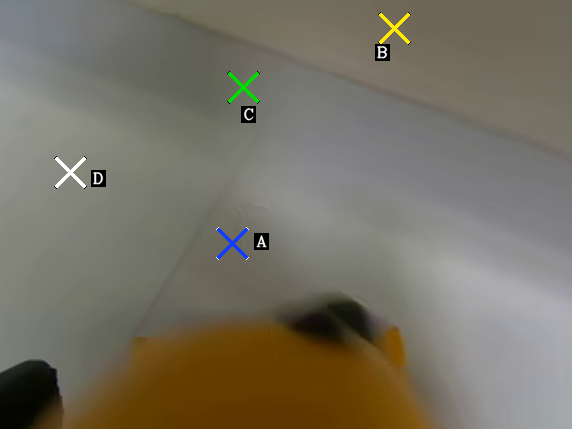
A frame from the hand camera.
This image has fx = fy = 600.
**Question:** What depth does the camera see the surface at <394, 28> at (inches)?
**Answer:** 8.7 inches.

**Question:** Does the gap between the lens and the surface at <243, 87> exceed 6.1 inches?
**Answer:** Yes.

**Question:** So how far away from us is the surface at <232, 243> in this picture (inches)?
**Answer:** 8.4 inches.

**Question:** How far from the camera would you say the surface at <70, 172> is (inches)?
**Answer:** 9.1 inches.

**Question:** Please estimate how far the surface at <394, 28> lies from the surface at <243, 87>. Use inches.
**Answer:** 2.7 inches.

